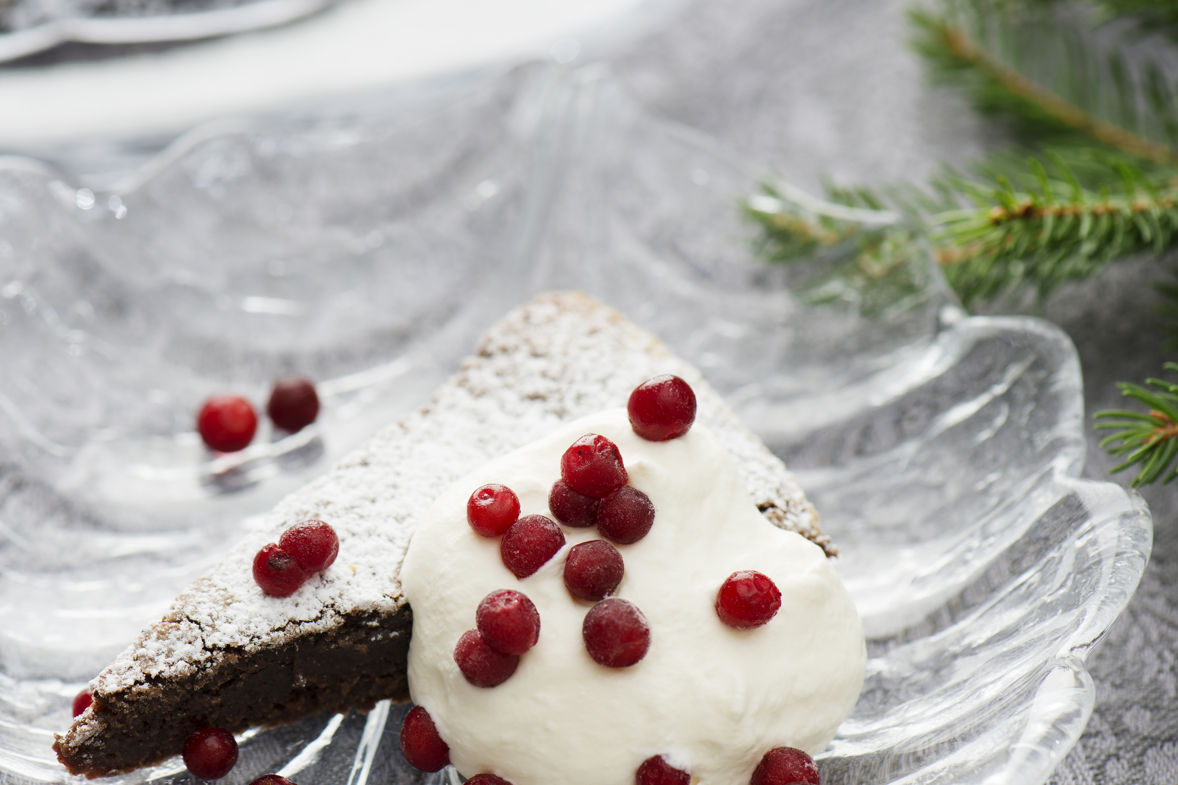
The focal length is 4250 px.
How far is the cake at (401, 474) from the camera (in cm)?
62.9
